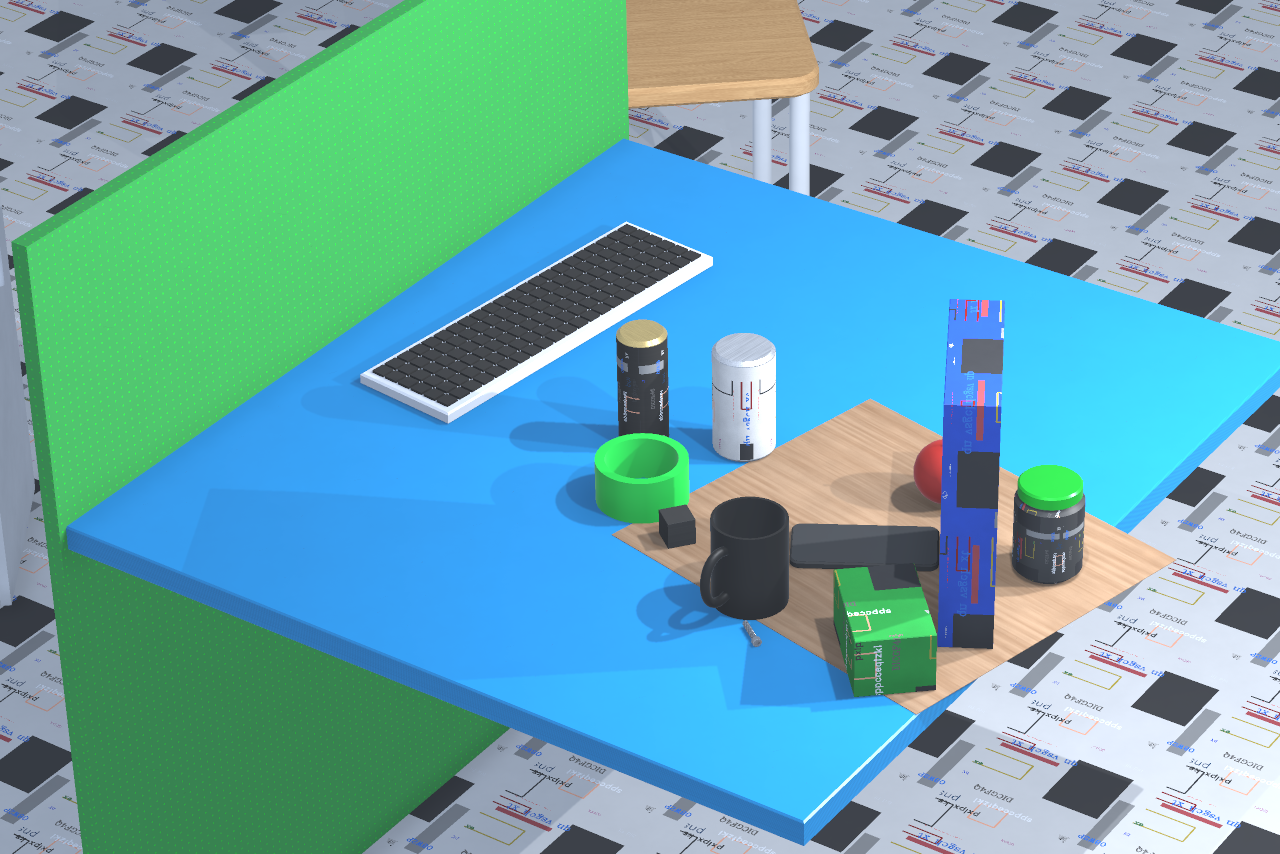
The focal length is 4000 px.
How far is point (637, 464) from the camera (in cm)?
413.5
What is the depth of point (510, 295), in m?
4.43
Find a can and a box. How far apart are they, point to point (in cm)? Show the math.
Can: at (642, 378), depth ≈ 413.5 cm
Box: at (970, 473), depth ≈ 376.8 cm
Offset in the image plane ≈ 32.2 cm
Depth offset = 413.5 - 376.8 = 36.7 cm
Straight-line distance = sqrt(offset in the image plane^2 + depth offset^2) = sqrt(32.2^2 + 36.7^2) = 48.8 cm
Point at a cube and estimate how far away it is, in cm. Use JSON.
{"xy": [677, 526], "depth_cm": 402.0}
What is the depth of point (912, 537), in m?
4.03
